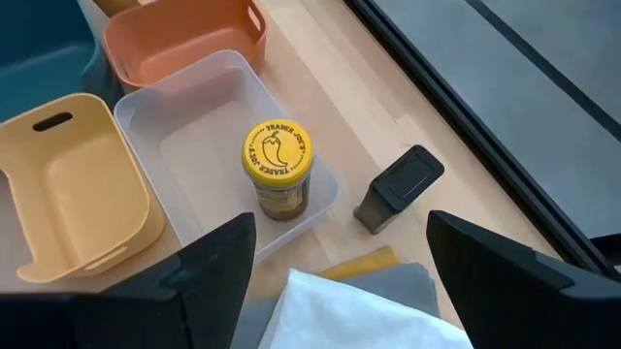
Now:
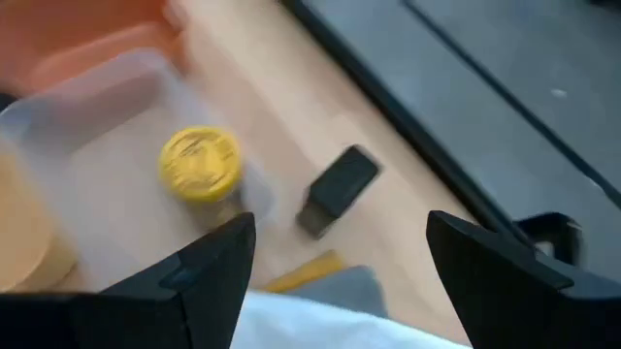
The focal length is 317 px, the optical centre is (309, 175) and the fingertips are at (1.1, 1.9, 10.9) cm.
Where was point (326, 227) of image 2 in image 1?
[384, 222]
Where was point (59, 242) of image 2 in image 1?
[155, 212]
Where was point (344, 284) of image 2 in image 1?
[396, 279]
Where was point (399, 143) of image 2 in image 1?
[460, 148]
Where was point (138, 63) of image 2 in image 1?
[224, 62]
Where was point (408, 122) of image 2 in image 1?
[473, 126]
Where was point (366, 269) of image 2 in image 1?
[420, 266]
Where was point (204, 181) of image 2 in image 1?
[279, 169]
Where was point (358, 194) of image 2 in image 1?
[419, 193]
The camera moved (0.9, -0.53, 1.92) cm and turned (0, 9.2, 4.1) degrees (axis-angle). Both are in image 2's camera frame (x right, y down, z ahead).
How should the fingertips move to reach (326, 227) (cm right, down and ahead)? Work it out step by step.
In image 1: (384, 222)
Lens distortion: small
Corrected for the turn = (384, 222) rotated by (0, -9.2, -4.1) degrees = (335, 217)
Disparity in y = 217 - 227 = -10 px
Pixels from centre = 217 - 175 = 42 px
Depth = (focal length · move down - pixels from centre · move ahead) / disparity = (317 · (-0.53) - 42 · 1.92) / (-10) = (-168.01 - 80.64) / (-10) = -248.65 / (-10) = 24.9 cm
Right of the camera = (x - centre x) · depth / focal length = (326 - 309) · 24.9 / 317 = 1.3 cm
Down from the camera = (y - centre y) · depth / focal length = (227 - 175) · 24.9 / 317 = 4.1 cm
From the fingertips = (right, down, depth) - fingertips = (1.3, 4.1, 24.9) - (1.1, 1.9, 10.9) = (0.2, 2.2, 14.0) cm
Between the fingers? no
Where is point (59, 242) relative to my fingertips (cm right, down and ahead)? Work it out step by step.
In image 1: (155, 212)
Lens distortion: small, but the point shifts too little to triangulate reliably
Depth by eye ≈ 21.8 cm
Right of the camera ≈ -17.4 cm
Down from the camera ≈ 4.7 cm
From the fingertips = (right, down, depth) - fingertips = (-17.4, 4.7, 21.8) - (1.1, 1.9, 10.9) = (-18.5, 2.8, 10.9) cm
Between the fingers? no
